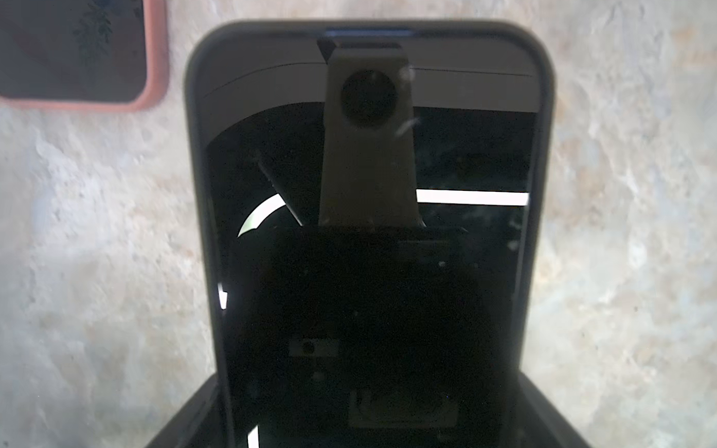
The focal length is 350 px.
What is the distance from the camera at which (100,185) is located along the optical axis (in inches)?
6.04

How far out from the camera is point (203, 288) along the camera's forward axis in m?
0.159

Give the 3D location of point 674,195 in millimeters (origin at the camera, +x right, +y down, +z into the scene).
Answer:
(125, -11, 133)

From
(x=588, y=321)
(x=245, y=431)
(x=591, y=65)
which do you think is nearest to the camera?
(x=245, y=431)

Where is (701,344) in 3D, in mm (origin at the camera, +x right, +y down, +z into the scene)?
(143, 46, 145)

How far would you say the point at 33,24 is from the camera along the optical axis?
131 millimetres

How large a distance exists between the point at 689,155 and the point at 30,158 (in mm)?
274

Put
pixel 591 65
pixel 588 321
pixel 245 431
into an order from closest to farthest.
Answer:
pixel 245 431 < pixel 591 65 < pixel 588 321

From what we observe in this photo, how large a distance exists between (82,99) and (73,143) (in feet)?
0.080

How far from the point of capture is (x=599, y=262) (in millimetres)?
141

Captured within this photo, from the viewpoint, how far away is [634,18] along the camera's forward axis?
121 millimetres

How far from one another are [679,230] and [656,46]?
0.223ft

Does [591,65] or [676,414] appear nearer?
[591,65]

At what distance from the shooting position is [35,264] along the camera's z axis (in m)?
0.164

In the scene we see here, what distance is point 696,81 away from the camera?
124 mm

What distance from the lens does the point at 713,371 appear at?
14.7 cm

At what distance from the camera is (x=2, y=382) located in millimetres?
179

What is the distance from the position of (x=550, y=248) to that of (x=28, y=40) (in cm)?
22.2

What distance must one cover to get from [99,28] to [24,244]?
0.101m

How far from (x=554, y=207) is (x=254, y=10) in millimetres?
140

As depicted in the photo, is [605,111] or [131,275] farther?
[131,275]

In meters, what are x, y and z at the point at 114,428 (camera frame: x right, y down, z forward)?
(-0.118, 0.092, 0.178)

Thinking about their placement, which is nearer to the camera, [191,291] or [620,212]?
[620,212]
